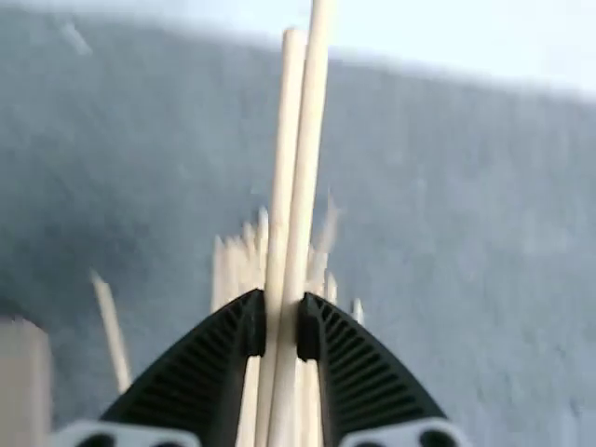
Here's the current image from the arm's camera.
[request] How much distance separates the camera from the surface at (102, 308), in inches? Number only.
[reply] 10.7
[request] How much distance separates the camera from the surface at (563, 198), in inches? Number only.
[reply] 13.7
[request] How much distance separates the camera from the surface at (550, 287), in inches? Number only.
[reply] 12.5
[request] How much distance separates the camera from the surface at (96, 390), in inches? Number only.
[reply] 10.0
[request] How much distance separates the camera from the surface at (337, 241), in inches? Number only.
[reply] 12.2
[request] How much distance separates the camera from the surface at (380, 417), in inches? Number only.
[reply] 3.3
